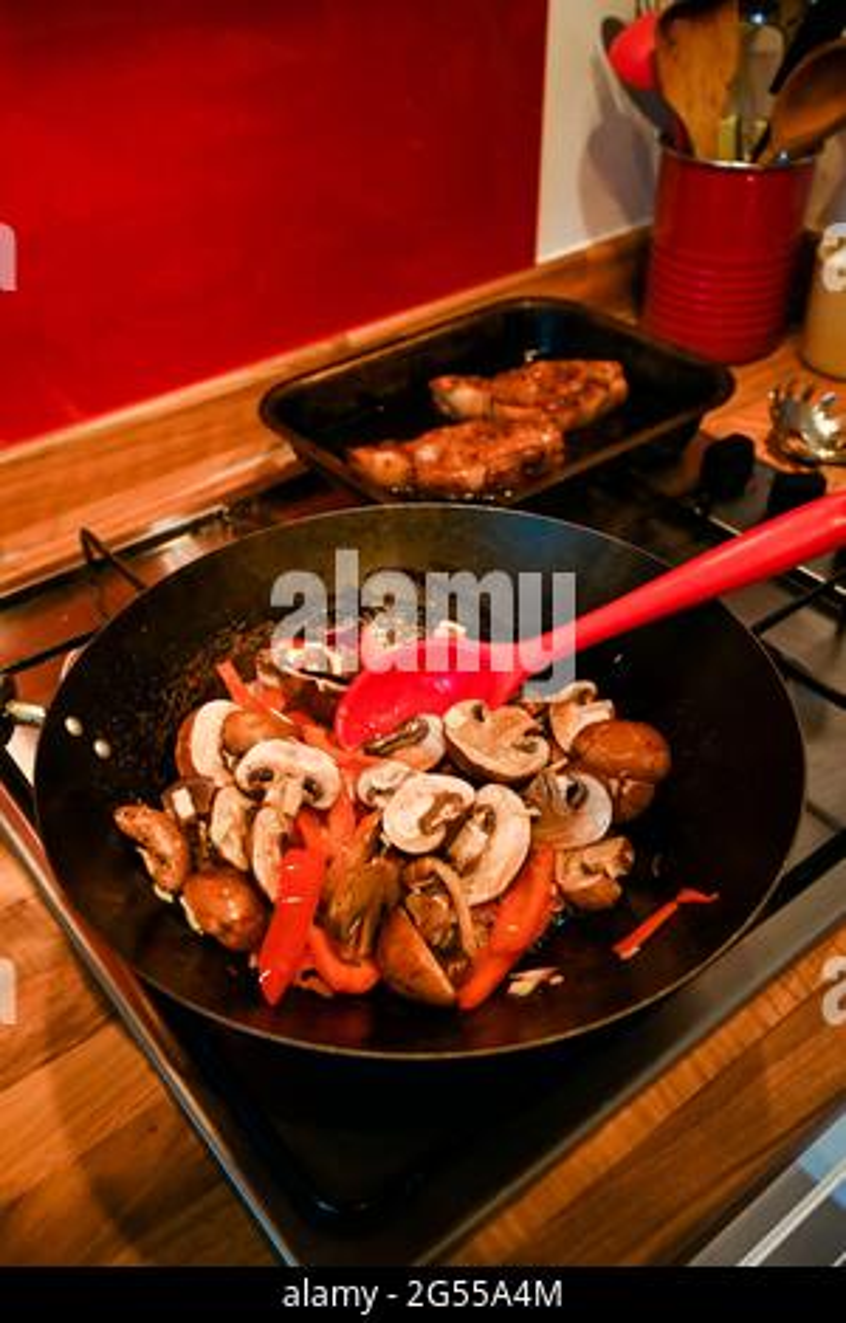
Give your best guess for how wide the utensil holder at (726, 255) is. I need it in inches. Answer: 5.1 in, roughly.
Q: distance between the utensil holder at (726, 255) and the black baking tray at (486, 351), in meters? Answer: 0.174 m
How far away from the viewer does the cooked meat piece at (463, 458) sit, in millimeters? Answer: 972 mm or so.
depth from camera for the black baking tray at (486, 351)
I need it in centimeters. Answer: Around 108.3 cm.
